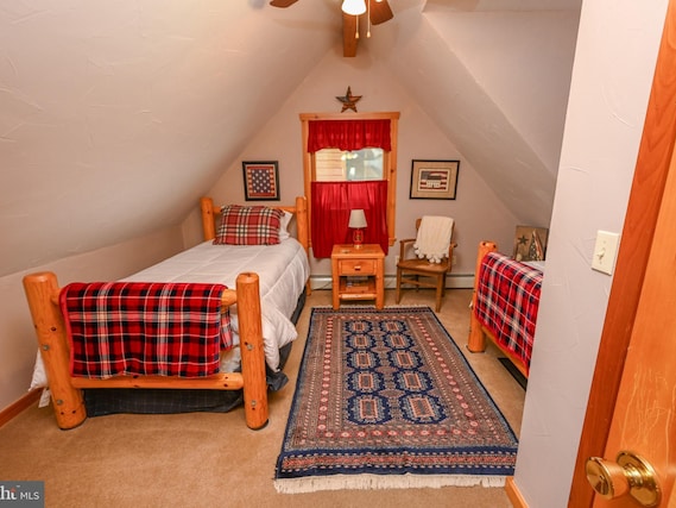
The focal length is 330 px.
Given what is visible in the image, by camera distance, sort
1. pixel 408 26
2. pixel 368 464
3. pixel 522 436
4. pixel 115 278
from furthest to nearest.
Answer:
pixel 115 278 → pixel 408 26 → pixel 368 464 → pixel 522 436

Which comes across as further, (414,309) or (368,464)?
(414,309)

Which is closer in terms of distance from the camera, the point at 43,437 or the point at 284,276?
the point at 43,437

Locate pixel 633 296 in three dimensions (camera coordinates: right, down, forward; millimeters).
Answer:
(440, 63, 480)

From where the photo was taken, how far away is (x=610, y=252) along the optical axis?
811 millimetres

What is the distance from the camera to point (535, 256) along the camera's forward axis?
10.1ft

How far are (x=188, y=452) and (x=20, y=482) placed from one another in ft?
2.17

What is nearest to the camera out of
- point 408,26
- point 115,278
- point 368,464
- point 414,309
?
point 368,464

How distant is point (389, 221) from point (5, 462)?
321 centimetres

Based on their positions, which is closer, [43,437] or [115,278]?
[43,437]

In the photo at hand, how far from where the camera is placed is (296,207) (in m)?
3.44

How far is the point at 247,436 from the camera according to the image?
1670 mm

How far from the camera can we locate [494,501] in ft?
4.36

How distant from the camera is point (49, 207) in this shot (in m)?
1.62

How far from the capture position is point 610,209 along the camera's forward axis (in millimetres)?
817

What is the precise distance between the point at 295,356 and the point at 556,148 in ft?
7.58

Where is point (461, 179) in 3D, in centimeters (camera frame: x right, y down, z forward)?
(131, -79, 344)

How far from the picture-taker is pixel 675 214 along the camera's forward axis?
16.0 inches

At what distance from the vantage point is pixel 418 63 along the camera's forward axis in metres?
2.57

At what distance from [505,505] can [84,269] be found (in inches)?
111

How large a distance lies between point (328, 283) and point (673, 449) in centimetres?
338

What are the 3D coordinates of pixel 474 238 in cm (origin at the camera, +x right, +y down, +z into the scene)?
(150, -17, 357)

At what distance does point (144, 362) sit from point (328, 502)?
1.06 meters
